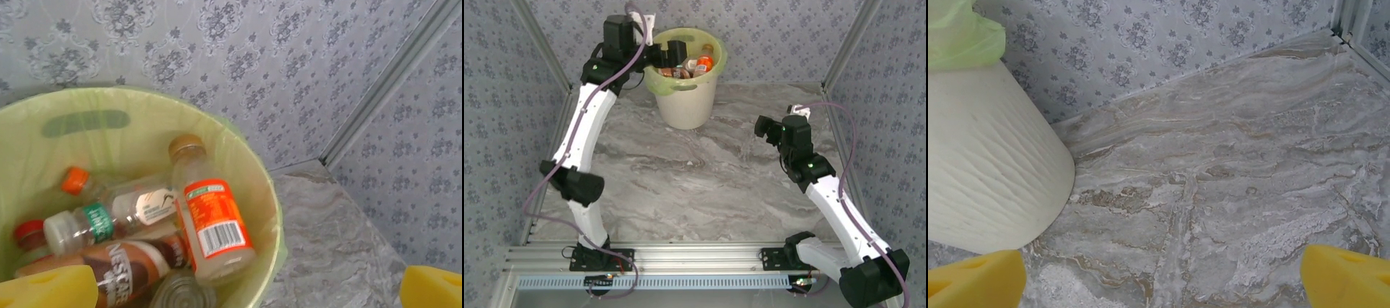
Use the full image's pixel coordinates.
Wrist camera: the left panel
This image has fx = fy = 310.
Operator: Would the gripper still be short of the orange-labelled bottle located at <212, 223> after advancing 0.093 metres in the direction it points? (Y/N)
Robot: Y
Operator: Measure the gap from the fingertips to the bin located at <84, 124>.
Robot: 11.7 inches
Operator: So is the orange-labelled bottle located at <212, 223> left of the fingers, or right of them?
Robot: left
